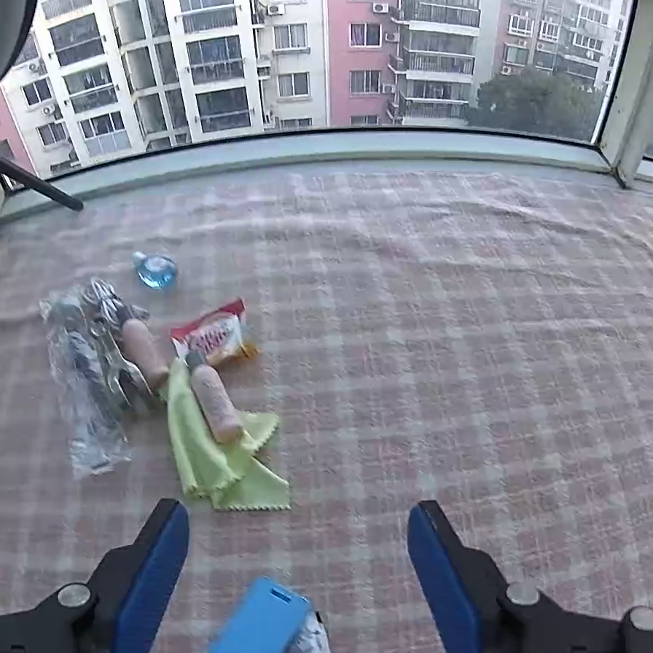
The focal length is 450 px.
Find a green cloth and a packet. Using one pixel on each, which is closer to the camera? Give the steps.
Green cloth: pixel (224, 474), depth ≈ 27.0 cm
Packet: pixel (221, 333), depth ≈ 34.0 cm
Depths: 27.0 < 34.0
Closer to the camera: green cloth
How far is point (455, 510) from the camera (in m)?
0.261
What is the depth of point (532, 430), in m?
0.285
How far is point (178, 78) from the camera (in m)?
0.421
